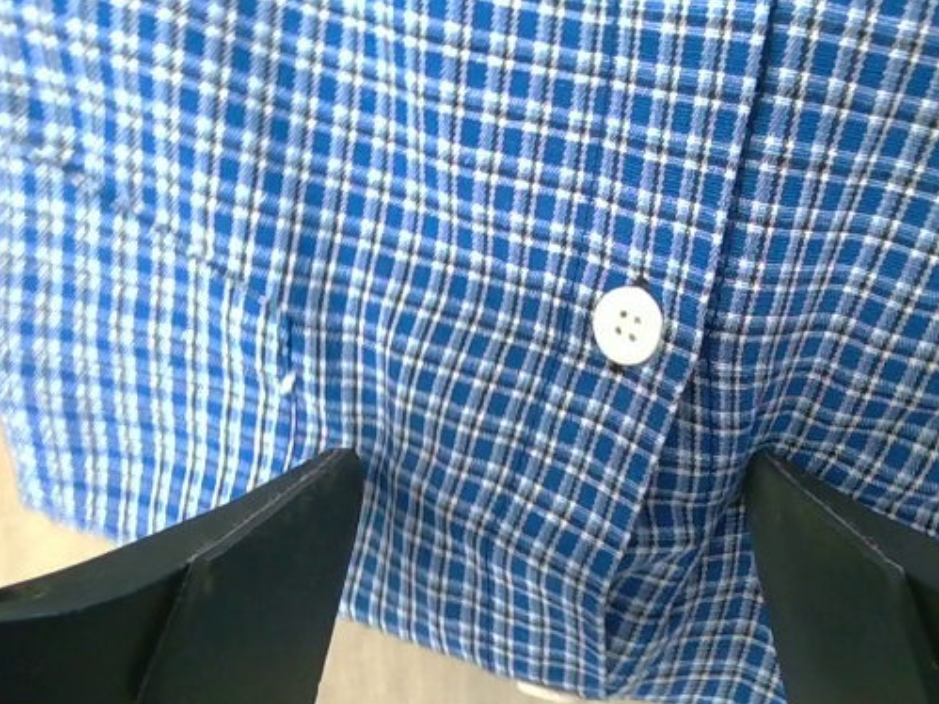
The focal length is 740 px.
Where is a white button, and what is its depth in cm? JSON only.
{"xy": [627, 319], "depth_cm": 12.5}
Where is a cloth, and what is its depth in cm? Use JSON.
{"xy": [326, 187], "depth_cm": 13.2}
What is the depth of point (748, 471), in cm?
14.3
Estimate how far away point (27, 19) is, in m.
0.128
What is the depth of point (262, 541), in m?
0.104
